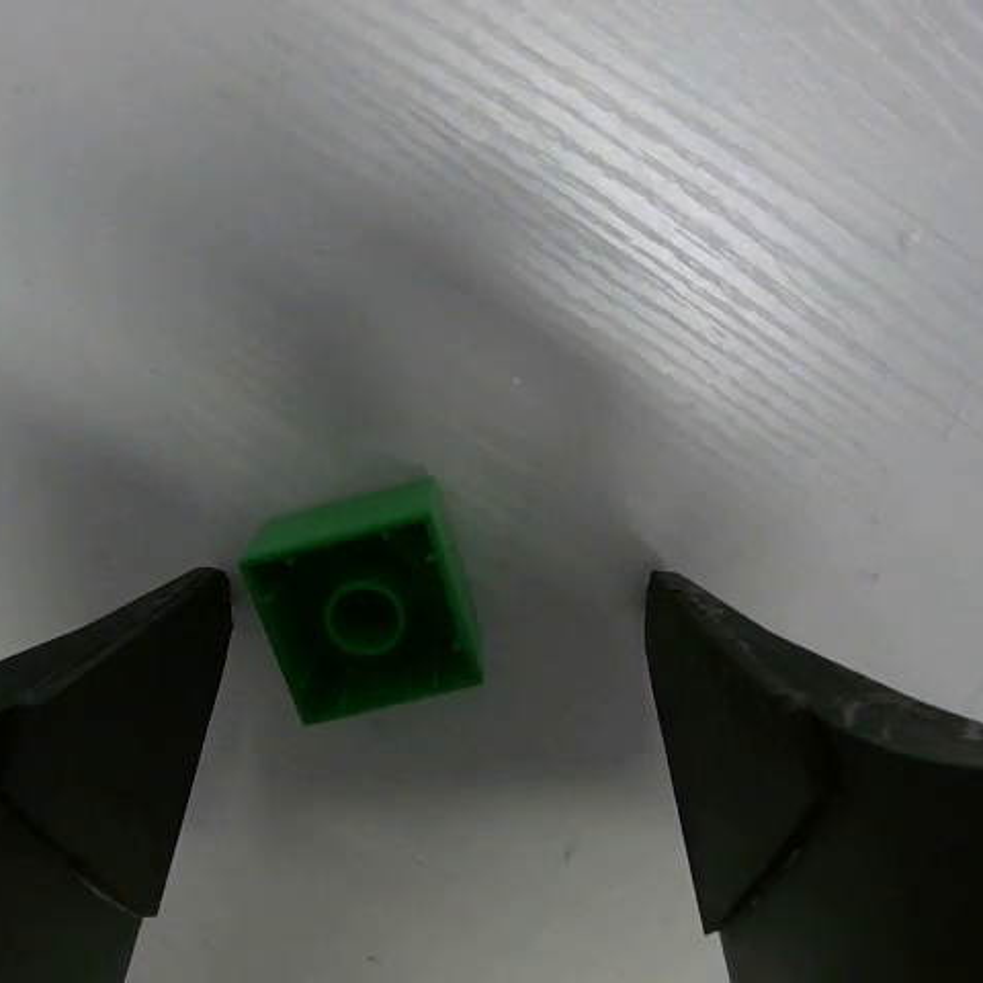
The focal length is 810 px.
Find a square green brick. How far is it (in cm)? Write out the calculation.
Location: (357, 584)
Edge pixels: (335, 502), (387, 706)
Size in pixels = √((387 - 335)² + (706 - 502)²) = 211 px
True size ≈ 3.6 cm
Depth = focal length · true size / size in pixels = 810 · 3.6 / 211 = 13.8 cm
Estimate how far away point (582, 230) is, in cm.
13.2
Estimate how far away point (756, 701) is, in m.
0.089
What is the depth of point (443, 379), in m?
0.140
